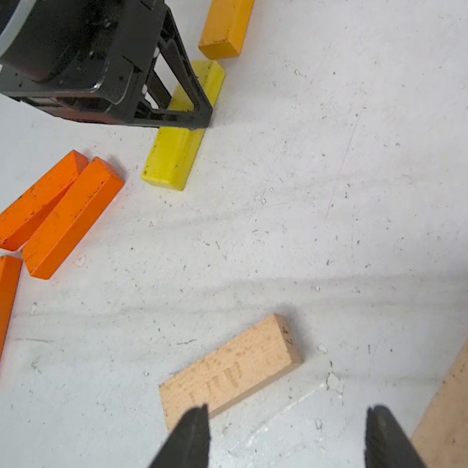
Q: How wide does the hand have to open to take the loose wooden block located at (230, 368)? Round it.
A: 1 in.
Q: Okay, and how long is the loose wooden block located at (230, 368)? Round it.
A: 3 in.
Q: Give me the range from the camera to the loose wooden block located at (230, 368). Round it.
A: 8 in.
